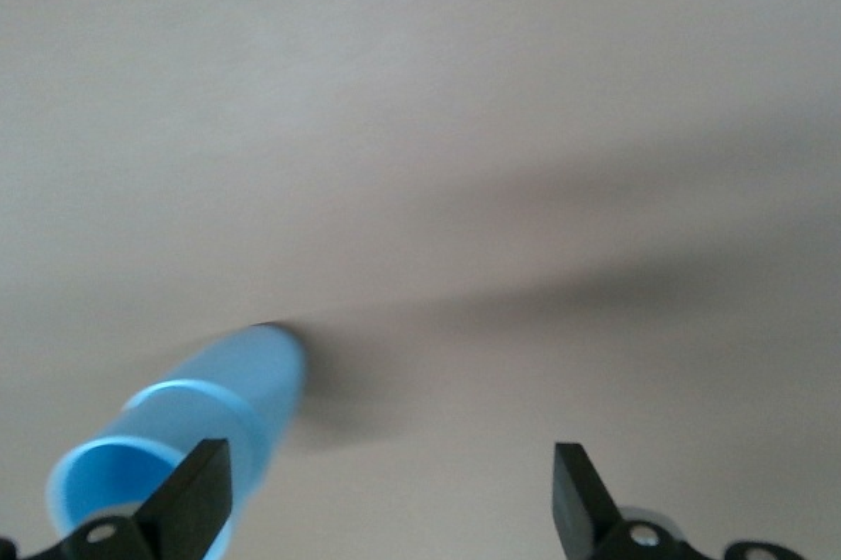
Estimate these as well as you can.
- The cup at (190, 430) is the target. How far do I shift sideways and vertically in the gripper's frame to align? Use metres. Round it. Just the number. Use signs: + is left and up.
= [0.10, -0.03]
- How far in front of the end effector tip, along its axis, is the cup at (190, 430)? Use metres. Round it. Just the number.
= 0.08
